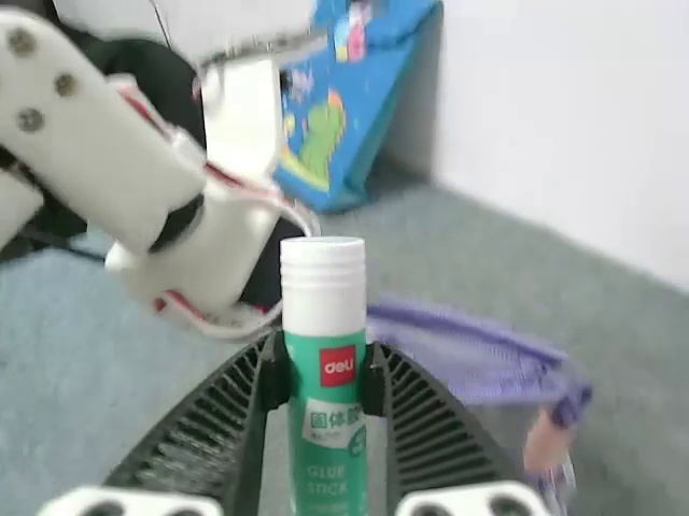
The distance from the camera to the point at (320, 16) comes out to 63.2 cm.
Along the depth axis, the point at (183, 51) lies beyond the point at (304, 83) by 47.5 cm.
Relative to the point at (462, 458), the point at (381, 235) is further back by 46.0 cm.
